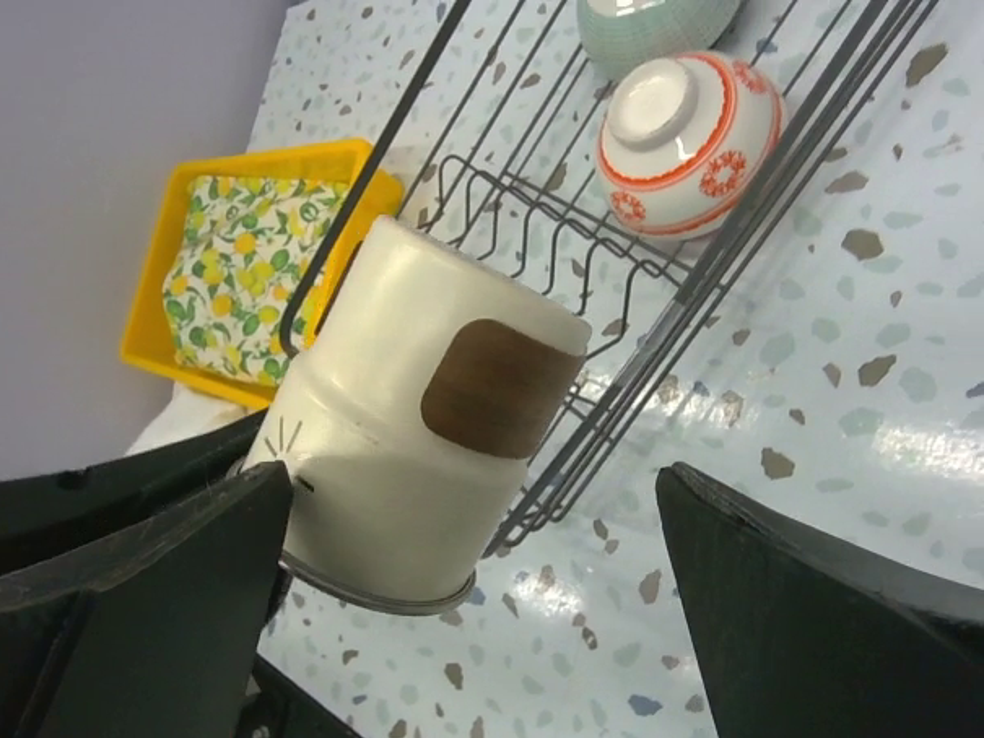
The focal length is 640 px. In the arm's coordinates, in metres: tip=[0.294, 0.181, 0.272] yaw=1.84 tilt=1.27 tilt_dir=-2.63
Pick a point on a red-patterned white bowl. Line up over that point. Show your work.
Red-patterned white bowl: at (693, 125)
Spot straight below the gripper: (470, 476)
Error right in the image ≈ 0.012 m
Error up in the image ≈ 0.212 m
Image right, in the arm's axes = (cos(yaw), sin(yaw)) = (cos(1.84), sin(1.84)) = (-0.266, 0.964)
Image up, in the arm's axes = (-sin(yaw), cos(yaw)) = (-0.964, -0.266)
Move = error right × image right + error up × image up = 0.012 × (-0.266, 0.964) + 0.212 × (-0.964, -0.266) = (-0.208, -0.045) m
Goal = tip + move = (0.294, 0.181) + (-0.208, -0.045) = (0.086, 0.136) m
Length of the move = √((-0.208)² + (-0.045)²) = 0.213 m
Lined up before the move (within 0.02 m)? 0.213 ≥ 0.02, so no
